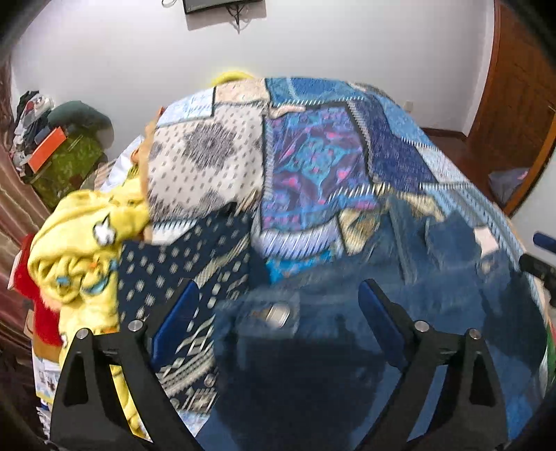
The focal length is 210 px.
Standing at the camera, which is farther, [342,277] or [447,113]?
[447,113]

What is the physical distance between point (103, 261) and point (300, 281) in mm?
278

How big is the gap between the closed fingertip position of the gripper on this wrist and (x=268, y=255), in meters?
0.159

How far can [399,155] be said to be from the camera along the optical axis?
40.1cm

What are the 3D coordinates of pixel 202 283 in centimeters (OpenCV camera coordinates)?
(-10.0, 7.9, 25.9)

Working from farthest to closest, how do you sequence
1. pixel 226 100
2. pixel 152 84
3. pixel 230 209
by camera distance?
pixel 152 84, pixel 226 100, pixel 230 209

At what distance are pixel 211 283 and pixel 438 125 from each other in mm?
2167

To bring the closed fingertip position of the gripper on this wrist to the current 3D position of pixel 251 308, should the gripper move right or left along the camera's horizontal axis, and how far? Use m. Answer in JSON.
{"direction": "left", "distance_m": 0.028}

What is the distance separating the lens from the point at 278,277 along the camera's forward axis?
0.866ft

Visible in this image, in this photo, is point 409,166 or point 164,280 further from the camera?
point 409,166

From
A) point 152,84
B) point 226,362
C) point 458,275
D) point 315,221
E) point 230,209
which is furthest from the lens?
point 152,84

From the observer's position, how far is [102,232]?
0.249 meters

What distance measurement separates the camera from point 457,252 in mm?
217

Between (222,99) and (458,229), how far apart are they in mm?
532

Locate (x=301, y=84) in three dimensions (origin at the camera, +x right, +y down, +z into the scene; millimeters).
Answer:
(64, -391, 503)

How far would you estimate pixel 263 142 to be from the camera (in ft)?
1.362

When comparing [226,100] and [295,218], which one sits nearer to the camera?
[295,218]

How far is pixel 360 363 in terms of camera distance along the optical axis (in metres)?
0.167

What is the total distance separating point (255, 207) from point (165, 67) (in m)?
1.158

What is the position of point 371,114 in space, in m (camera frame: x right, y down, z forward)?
(0.208, -0.246, 0.402)

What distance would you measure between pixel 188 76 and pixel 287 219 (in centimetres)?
116.6

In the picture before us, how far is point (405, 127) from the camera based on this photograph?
48.6 centimetres

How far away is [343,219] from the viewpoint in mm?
279

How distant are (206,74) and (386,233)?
4.132 ft

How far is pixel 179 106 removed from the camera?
0.408m

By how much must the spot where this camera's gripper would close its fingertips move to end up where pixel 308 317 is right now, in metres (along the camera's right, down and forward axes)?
(0.030, 0.062, 0.072)

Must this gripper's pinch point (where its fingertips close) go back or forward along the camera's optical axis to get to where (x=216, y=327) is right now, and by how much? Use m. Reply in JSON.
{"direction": "forward", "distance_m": 0.060}
